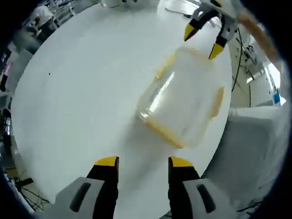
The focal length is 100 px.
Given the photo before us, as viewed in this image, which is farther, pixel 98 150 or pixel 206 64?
pixel 206 64

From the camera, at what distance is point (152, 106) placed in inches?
7.88

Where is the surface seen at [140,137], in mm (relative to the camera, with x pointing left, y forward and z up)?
(8, 188, -49)

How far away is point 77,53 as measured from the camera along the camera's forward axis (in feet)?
0.724

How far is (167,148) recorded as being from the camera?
187mm

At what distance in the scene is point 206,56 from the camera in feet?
0.800

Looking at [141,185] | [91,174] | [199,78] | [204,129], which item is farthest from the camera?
[199,78]

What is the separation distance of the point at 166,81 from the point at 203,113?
0.120 m

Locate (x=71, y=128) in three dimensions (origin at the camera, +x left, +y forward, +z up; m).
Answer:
(0.173, 0.179, -0.036)

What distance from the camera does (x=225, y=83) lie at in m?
0.231

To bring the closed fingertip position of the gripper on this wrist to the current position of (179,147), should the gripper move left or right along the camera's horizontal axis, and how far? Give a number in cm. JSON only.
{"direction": "right", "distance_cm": 7.8}

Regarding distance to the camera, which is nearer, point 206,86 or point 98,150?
point 98,150

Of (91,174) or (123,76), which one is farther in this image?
(123,76)

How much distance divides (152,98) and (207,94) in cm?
15.5

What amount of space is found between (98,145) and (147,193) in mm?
157

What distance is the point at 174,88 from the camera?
0.692 ft

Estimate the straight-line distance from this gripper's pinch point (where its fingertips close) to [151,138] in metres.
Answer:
0.066

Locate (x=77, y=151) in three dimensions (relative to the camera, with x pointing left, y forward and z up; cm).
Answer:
(15.5, 17.1, -8.9)

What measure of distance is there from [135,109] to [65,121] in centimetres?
18.3

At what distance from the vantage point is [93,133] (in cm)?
18.2

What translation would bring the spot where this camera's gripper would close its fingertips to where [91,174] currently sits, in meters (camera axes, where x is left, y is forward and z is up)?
(0.043, -0.063, -0.002)

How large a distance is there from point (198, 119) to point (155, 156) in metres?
0.130

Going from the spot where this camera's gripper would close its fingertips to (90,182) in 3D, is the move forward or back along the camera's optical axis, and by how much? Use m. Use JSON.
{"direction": "back", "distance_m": 0.075}

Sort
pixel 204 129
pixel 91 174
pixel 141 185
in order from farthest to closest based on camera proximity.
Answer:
1. pixel 204 129
2. pixel 141 185
3. pixel 91 174

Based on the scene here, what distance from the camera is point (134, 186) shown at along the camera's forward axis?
167 mm

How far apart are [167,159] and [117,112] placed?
0.146 m

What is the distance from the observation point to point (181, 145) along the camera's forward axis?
0.623 ft
